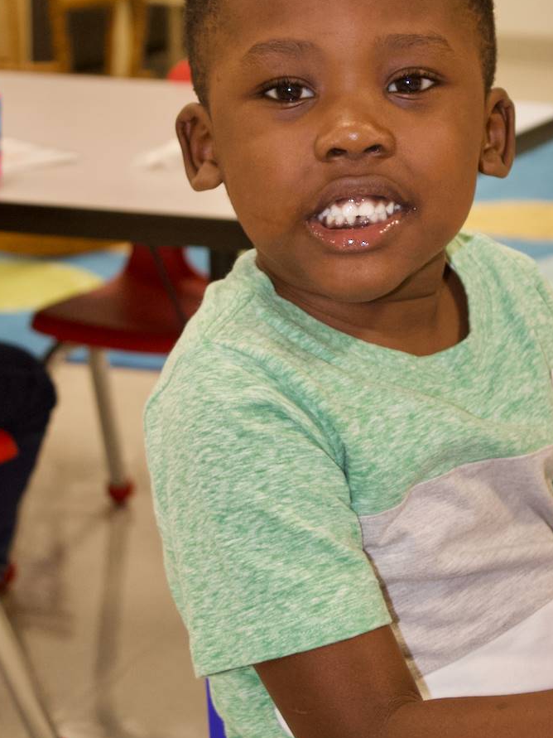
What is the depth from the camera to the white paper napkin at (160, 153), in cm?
153.8
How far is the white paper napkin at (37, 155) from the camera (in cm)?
155.4
